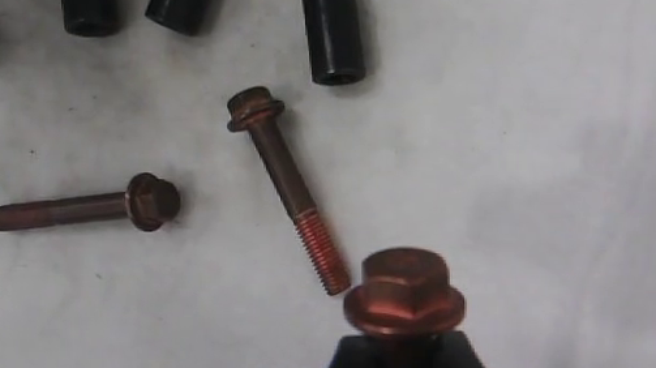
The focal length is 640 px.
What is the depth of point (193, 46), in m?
0.231
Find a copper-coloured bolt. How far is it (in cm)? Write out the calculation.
Position in the image: (253, 108)
Opposite edges: (241, 91), (343, 261)
Span in pixels = √((343 − 241)² + (261 − 91)²) = 198 px
True span ≈ 6.8 cm
Depth = focal length × true span ÷ span in pixels = 640 × 6.8 ÷ 198 = 22.0 cm
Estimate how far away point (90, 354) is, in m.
0.237
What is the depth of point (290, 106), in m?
0.223
